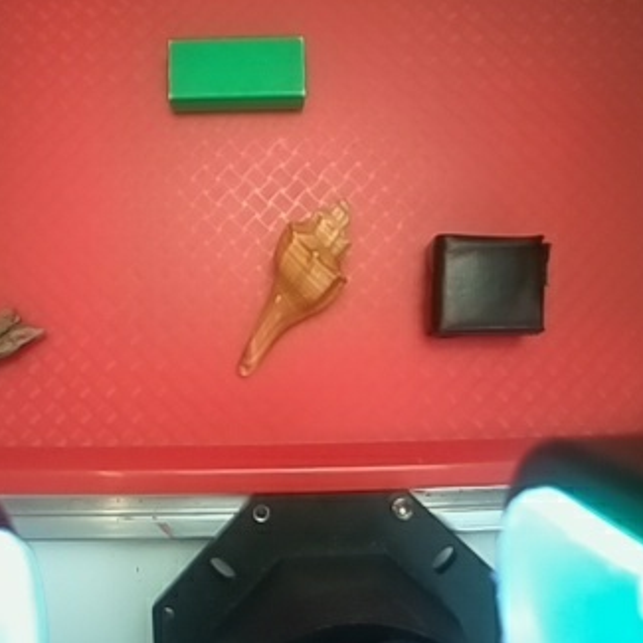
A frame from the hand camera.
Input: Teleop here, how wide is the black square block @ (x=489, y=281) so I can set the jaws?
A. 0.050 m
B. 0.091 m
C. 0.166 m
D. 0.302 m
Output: A
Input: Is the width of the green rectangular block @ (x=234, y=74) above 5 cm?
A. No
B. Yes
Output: A
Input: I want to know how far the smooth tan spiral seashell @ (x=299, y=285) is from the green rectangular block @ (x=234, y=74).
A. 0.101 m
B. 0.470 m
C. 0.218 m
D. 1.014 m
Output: A
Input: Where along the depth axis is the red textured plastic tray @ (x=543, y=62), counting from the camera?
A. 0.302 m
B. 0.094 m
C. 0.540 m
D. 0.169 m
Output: A
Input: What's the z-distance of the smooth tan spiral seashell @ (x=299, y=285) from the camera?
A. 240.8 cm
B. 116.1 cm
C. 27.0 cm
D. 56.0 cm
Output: C
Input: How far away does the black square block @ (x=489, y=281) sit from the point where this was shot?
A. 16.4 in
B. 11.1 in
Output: B
